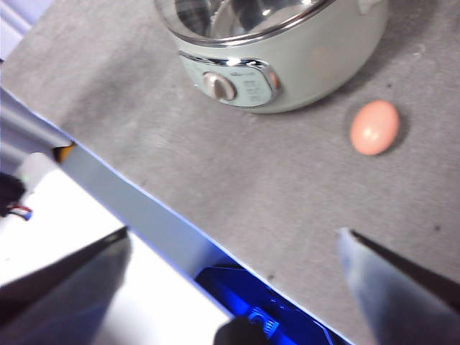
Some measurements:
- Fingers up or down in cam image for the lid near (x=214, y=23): Up
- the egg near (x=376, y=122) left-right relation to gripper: Right
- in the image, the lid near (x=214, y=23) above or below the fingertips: Above
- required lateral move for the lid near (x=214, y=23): Left
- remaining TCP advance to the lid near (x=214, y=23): 37.4 centimeters
